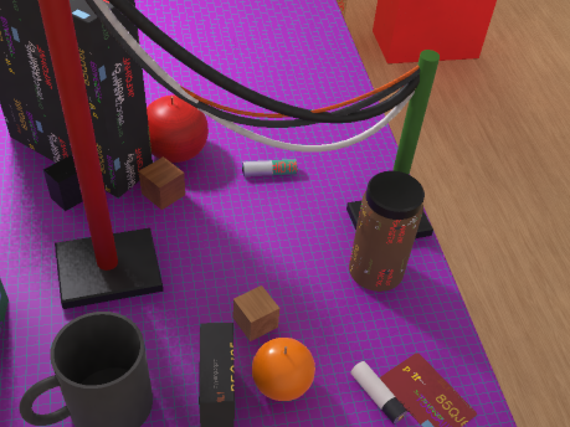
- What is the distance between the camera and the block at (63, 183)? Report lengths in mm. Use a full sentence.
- By my estimate, the block at (63, 183) is 806 millimetres from the camera.
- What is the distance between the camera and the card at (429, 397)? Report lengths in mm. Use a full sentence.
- By my estimate, the card at (429, 397) is 691 millimetres from the camera.
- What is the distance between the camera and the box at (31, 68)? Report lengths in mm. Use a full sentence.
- By my estimate, the box at (31, 68) is 787 millimetres from the camera.
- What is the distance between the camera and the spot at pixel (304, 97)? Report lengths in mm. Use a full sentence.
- By my estimate, the spot at pixel (304, 97) is 1002 millimetres from the camera.
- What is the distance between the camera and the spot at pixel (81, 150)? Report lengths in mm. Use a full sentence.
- By my estimate, the spot at pixel (81, 150) is 638 millimetres from the camera.
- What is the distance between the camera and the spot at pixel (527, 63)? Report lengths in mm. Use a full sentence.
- By my estimate, the spot at pixel (527, 63) is 2561 millimetres from the camera.
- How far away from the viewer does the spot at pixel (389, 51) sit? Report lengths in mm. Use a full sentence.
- From the lens, the spot at pixel (389, 51) is about 2470 millimetres away.
